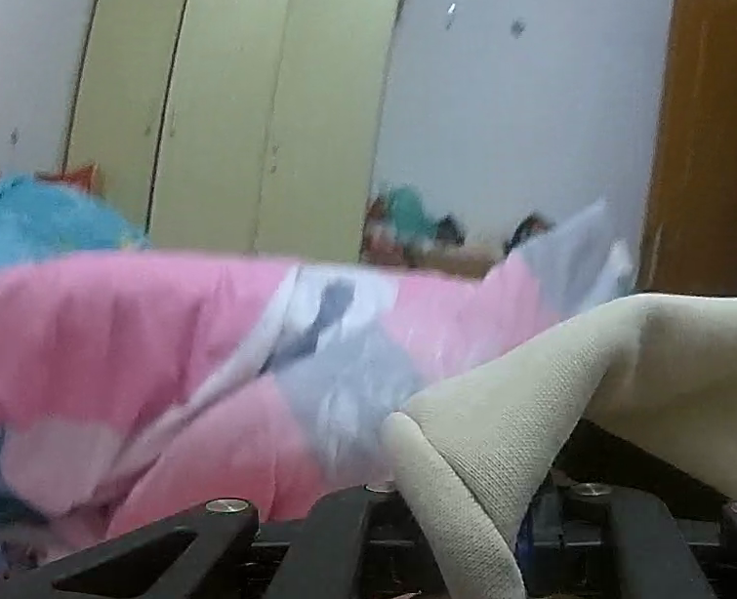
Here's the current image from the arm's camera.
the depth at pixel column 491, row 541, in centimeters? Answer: around 9.8 centimeters
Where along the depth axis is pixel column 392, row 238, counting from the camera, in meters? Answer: around 2.480 meters
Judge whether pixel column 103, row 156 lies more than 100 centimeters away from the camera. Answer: yes
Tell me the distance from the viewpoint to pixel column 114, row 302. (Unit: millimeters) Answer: around 560 millimeters
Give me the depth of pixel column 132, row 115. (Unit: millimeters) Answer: around 2210 millimeters
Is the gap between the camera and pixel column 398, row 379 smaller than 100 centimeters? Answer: yes
